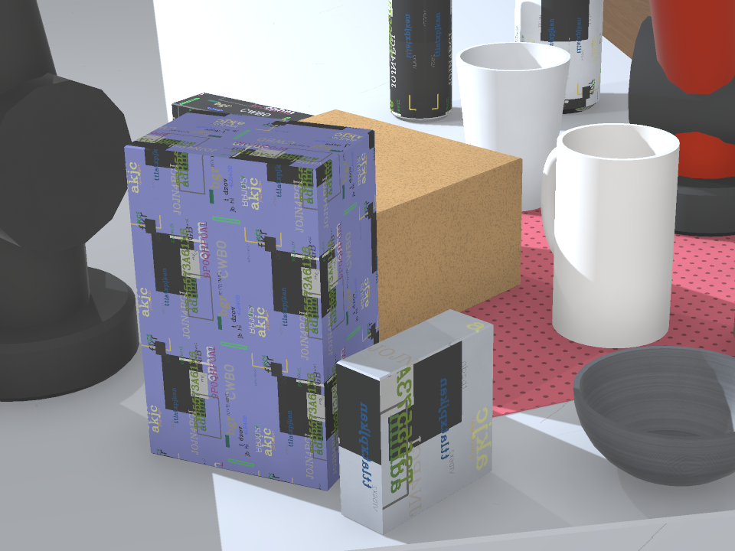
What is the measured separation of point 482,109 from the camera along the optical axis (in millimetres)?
1074

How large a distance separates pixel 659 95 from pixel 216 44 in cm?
65.1

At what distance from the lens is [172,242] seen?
73.7 centimetres

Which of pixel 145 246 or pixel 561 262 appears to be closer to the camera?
pixel 145 246

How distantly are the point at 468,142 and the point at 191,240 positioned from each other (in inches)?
16.10

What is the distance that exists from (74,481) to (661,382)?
11.96 inches

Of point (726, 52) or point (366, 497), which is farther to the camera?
point (726, 52)

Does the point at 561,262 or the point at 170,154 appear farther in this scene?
the point at 561,262

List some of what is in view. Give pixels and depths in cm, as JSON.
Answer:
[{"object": "mug", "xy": [611, 232], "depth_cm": 86.6}]

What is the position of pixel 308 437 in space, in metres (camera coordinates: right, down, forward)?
(-0.029, 0.078, 0.746)

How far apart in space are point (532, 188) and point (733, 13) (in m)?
0.200

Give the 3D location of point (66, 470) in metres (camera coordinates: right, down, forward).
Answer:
(-0.152, 0.098, 0.779)

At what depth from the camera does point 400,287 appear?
0.895 m

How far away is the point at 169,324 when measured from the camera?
75.6 cm

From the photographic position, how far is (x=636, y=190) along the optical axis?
2.809ft

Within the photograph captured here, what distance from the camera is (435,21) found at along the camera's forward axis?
4.181ft

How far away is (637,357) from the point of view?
2.622ft

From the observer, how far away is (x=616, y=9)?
15.378 feet
